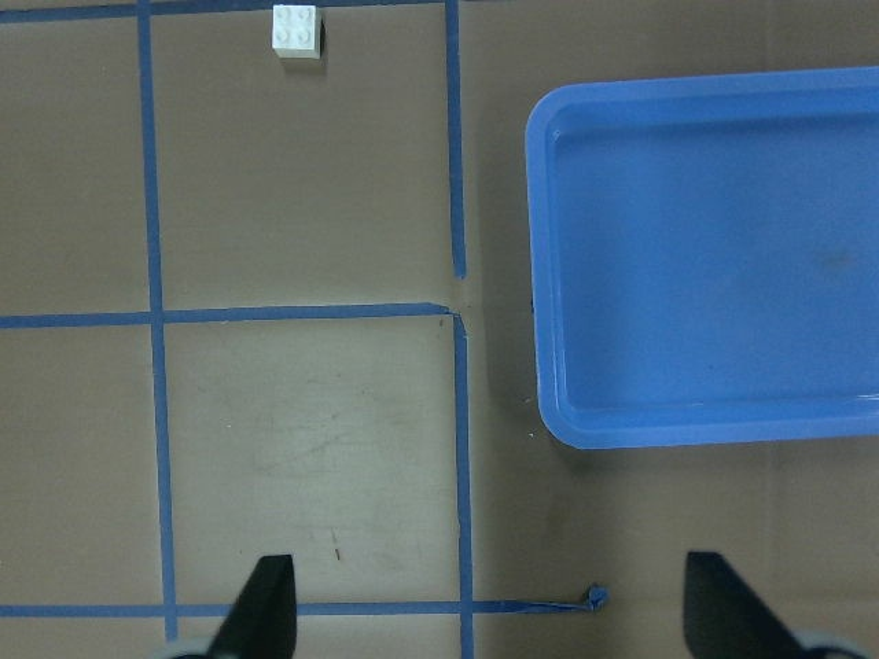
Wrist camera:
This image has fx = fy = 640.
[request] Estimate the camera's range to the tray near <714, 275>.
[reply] Approximately 19 inches.
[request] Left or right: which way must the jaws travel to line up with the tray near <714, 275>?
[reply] Right.
